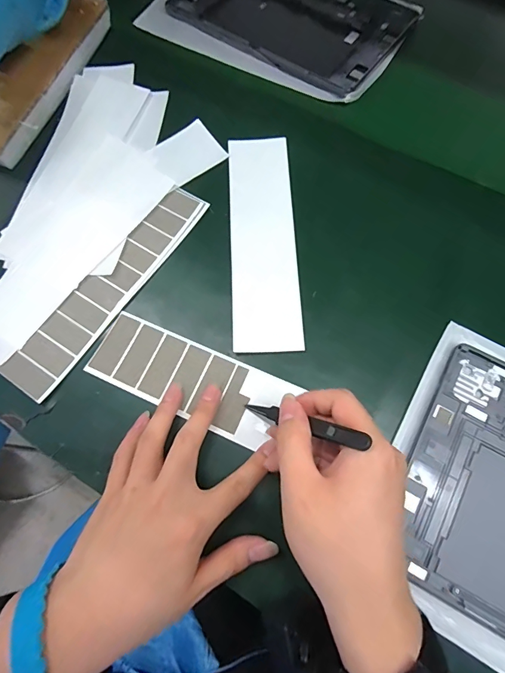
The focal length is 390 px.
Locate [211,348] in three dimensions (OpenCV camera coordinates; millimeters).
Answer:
(-33, 9, 321)

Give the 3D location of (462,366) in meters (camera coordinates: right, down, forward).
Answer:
(0.161, 0.022, 0.298)

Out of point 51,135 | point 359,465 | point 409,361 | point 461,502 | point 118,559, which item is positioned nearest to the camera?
point 359,465

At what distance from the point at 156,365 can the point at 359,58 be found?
0.399 meters

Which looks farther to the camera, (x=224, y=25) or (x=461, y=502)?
(x=224, y=25)

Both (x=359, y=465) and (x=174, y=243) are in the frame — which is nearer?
(x=359, y=465)

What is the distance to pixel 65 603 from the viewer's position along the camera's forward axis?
0.745 feet

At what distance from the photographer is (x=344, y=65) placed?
413 millimetres

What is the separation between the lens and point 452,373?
0.296 meters

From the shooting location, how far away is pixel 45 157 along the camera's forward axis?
38.6 centimetres

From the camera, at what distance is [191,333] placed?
12.78 inches

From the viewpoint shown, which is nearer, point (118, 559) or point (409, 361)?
point (118, 559)

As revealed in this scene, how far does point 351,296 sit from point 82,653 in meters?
0.289

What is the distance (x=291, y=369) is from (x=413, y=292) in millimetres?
123

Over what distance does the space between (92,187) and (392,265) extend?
0.940ft

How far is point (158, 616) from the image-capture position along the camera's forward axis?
23.5 centimetres

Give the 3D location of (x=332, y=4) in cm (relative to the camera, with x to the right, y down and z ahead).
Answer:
(9.7, -40.2, 45.2)

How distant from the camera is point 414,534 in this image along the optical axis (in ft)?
0.887

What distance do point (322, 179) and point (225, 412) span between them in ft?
0.756

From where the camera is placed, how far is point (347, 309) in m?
0.325

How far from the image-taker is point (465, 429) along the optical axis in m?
0.287

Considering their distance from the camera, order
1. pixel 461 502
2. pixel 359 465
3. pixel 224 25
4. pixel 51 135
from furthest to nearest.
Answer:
pixel 224 25, pixel 51 135, pixel 461 502, pixel 359 465

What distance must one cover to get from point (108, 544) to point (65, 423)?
0.345ft
